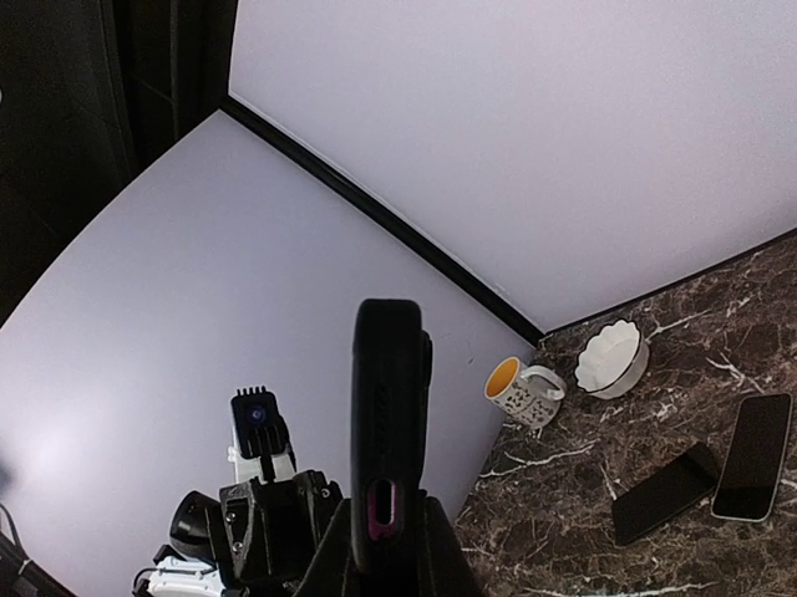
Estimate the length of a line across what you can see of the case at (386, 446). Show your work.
Actual size: about 1.3 cm
Opposite edges: (350, 446), (425, 448)
Size in the image = sqrt((425 - 350)^2 + (448 - 446)^2) = 75 px
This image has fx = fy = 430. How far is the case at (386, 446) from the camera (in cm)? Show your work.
Depth = focal length * actual size / size in the image = 430 * 1.3 / 75 = 7.5 cm
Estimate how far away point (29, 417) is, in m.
0.562
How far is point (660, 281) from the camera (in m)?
0.667
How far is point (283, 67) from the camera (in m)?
0.754
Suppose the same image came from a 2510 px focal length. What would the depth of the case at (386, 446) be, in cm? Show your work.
Depth = focal length * actual size / size in the image = 2510 * 1.3 / 75 = 43.5 cm
